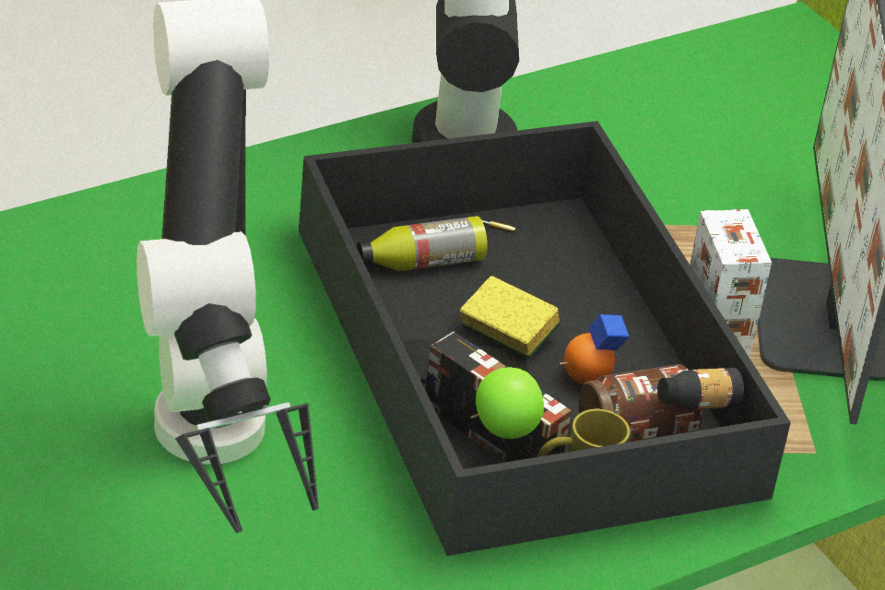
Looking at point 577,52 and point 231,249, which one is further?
point 577,52

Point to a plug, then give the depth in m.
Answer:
(500, 226), 3.135 m

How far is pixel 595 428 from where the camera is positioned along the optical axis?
2.750m

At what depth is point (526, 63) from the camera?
507.4cm

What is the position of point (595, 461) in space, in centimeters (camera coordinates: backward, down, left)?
(-265.4, 18.3, -16.9)

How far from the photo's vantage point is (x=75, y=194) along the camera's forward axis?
3120 mm

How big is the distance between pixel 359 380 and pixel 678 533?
0.433m

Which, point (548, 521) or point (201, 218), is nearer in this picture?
point (201, 218)

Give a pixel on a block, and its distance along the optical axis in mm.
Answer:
(608,332), 2855 mm

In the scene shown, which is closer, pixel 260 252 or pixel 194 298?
pixel 194 298

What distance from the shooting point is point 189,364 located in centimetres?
268.2

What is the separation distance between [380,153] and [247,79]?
1.754ft

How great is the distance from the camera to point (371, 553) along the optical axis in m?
2.666

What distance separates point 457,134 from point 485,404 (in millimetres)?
649

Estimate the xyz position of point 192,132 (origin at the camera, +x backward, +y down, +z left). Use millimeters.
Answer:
(-2486, -168, 258)

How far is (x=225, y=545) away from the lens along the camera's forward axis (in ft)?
8.710

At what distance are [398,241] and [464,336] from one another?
15.2 cm

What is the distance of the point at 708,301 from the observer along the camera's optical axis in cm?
287.6

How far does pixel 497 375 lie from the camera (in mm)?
2676
